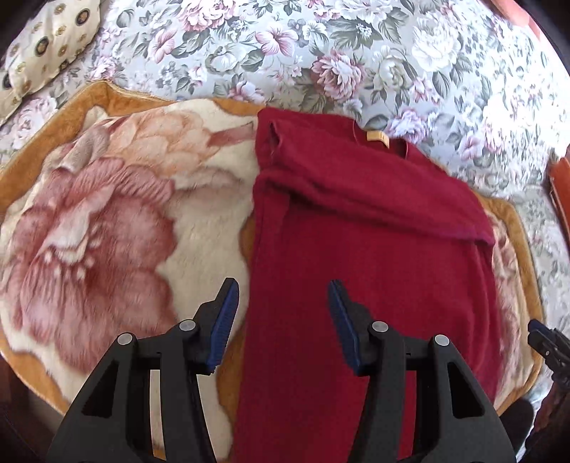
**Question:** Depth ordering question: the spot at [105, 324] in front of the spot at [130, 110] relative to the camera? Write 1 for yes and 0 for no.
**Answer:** 1

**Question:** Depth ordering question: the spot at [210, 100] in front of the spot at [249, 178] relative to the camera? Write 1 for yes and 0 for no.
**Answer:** 0

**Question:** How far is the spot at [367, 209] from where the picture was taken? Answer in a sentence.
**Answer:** In this image, the depth of the spot at [367, 209] is roughly 21cm.

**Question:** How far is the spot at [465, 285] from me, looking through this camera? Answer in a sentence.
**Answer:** Seen from the camera, the spot at [465, 285] lies at a depth of 19cm.

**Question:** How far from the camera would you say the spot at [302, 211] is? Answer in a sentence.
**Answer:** Looking through the camera, the spot at [302, 211] is about 20cm away.

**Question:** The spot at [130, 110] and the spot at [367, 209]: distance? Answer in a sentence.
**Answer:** Measured point to point, the spot at [130, 110] and the spot at [367, 209] are 41cm apart.

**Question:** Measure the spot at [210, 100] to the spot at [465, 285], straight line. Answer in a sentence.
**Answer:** distance from the spot at [210, 100] to the spot at [465, 285] is roughly 43cm

